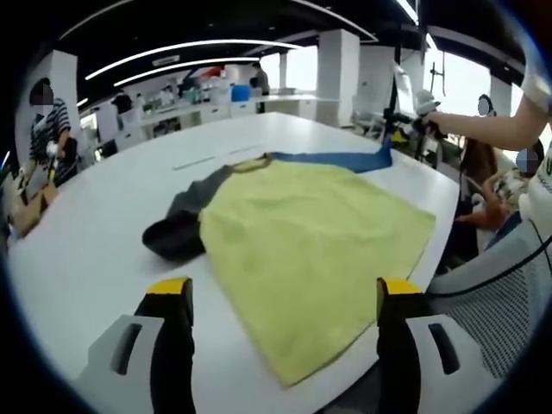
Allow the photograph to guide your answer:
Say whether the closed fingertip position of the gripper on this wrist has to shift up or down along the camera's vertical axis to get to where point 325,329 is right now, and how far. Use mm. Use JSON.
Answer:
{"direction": "down", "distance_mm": 72}

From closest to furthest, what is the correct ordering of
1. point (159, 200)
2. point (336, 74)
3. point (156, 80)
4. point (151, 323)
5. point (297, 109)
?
point (151, 323) → point (159, 200) → point (297, 109) → point (336, 74) → point (156, 80)

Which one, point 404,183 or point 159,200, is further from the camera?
point 404,183

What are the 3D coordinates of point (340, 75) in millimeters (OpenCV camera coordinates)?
(1206, -2724, 3070)

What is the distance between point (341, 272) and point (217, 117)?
7.840 ft

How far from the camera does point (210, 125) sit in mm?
906

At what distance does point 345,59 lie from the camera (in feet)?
9.454

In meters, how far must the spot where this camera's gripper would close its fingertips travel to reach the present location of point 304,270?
0.087

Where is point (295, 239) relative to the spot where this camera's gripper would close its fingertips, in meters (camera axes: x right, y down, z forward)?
(0.018, -0.002, 0.118)

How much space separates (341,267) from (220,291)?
0.144 m

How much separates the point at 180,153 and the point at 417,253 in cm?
70.8

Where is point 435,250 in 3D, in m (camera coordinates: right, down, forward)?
(0.246, 0.076, 0.212)

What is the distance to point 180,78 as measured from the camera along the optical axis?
4.037m

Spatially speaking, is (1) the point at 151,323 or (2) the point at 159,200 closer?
(1) the point at 151,323

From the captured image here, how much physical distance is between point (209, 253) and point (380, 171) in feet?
1.464

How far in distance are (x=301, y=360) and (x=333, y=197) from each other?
10.45 inches

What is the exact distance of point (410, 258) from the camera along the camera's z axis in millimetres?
206

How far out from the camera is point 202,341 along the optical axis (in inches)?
5.04

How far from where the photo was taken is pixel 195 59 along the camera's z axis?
152.72 inches

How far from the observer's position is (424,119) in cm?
34.0

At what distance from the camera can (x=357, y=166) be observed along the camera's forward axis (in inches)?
17.51

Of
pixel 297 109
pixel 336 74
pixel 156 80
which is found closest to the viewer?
pixel 297 109

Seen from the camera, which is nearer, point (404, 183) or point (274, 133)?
point (404, 183)

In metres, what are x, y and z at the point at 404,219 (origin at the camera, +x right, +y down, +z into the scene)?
(0.215, 0.029, 0.273)

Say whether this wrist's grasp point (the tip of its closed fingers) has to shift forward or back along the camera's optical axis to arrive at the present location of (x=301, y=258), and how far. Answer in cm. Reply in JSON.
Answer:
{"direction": "forward", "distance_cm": 9.3}

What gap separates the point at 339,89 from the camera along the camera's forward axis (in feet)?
10.672

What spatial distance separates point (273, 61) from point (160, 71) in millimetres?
3682
